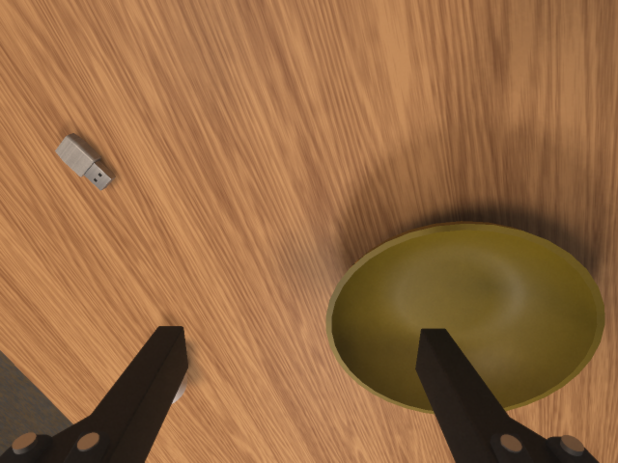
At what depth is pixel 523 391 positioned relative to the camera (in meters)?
0.188

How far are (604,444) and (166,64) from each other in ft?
1.174

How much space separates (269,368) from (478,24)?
240mm

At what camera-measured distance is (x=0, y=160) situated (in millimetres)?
206

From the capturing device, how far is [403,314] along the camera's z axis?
0.679ft

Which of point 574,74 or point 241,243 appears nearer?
point 574,74

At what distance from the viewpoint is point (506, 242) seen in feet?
0.535

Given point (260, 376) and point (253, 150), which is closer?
point (253, 150)

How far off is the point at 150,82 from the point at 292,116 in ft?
0.233

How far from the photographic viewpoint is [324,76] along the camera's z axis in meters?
0.153

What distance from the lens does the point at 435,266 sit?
18.7 centimetres

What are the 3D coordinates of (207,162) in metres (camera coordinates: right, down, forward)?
(-0.054, -0.037, 0.184)

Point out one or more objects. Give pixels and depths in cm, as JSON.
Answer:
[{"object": "plug", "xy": [84, 160], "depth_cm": 18.8}, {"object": "bowl", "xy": [482, 303], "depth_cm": 19.3}]

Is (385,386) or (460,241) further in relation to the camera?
(385,386)

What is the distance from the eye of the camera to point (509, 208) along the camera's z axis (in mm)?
169

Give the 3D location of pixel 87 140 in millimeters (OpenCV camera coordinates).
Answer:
(-121, -50, 190)

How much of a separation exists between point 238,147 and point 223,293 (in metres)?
0.101

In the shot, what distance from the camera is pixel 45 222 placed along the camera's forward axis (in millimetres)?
224
